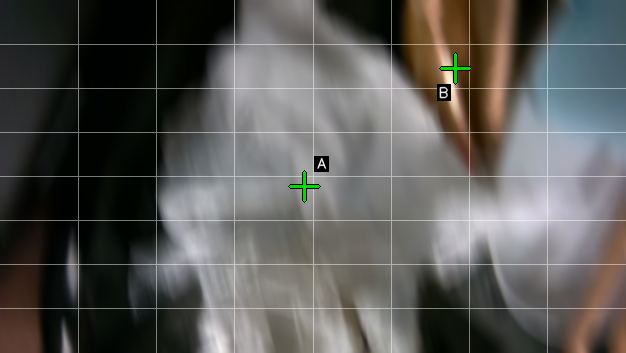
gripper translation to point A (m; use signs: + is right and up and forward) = [+0.00, +0.03, +0.02]
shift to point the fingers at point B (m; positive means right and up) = [+0.04, +0.06]
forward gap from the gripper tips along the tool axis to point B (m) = 0.03
